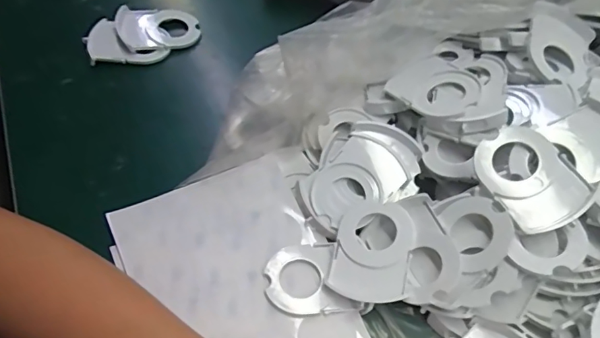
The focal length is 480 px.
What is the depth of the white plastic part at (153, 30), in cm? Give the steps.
Opposite edges: (114, 25), (201, 32)
True size ≈ 8.9 cm
Size in the image = √((201 - 114)² + (32 - 25)²) = 87 px
Distance = focal length × true size / size in the image = 480 × 8.9 / 87 = 49.1 cm
